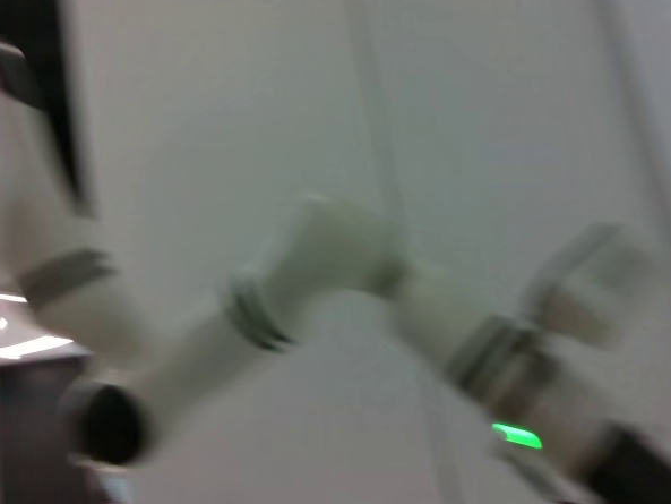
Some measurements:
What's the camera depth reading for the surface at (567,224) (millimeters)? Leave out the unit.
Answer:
926
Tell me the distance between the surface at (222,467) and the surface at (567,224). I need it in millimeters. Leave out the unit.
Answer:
552
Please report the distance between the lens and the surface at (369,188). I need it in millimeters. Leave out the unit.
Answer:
923
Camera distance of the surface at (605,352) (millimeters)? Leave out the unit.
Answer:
895
